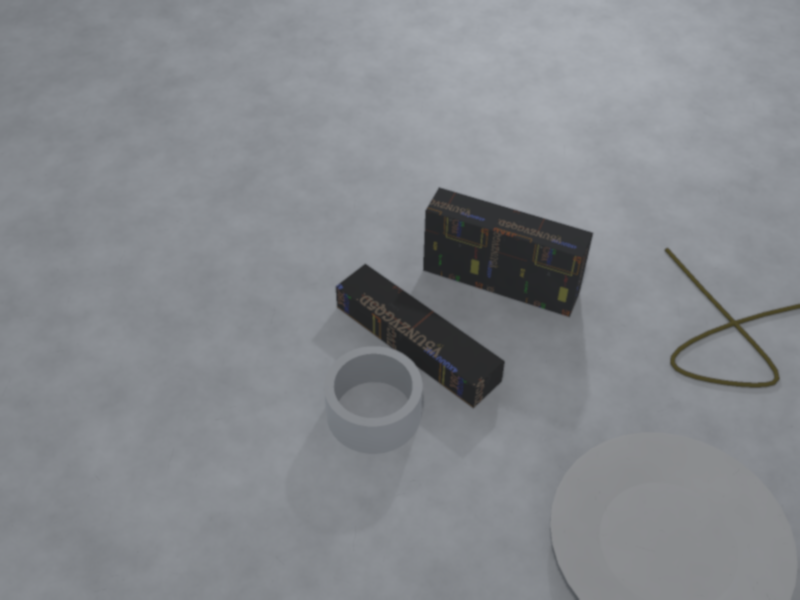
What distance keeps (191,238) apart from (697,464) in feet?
1.988

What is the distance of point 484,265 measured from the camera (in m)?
1.047

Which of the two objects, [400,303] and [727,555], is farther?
[400,303]

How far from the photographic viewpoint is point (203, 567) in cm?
86.2

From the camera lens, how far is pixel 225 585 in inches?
33.51

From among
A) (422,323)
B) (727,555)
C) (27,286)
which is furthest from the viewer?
(27,286)

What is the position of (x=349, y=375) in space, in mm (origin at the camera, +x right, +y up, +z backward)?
(-50, -75, -971)

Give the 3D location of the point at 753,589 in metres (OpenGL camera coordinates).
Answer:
(0.306, -0.251, -0.842)

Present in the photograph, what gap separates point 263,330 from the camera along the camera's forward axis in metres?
1.038

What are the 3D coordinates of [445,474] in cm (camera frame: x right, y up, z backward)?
(4.3, -16.6, -92.5)

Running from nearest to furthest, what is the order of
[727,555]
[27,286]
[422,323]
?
[727,555], [422,323], [27,286]

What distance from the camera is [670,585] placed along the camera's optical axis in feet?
2.790

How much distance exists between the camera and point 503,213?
1020mm

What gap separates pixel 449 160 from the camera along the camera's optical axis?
1.218m

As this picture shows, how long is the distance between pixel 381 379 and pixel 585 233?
258 millimetres

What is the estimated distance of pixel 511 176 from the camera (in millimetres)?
1199

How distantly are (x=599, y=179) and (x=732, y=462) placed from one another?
418 mm

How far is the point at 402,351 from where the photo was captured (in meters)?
1.010

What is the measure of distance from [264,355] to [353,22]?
0.612 meters

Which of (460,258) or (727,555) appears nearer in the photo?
(727,555)

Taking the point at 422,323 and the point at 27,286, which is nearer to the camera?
the point at 422,323

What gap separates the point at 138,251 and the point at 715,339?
2.122 ft

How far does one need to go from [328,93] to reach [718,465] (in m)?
0.703
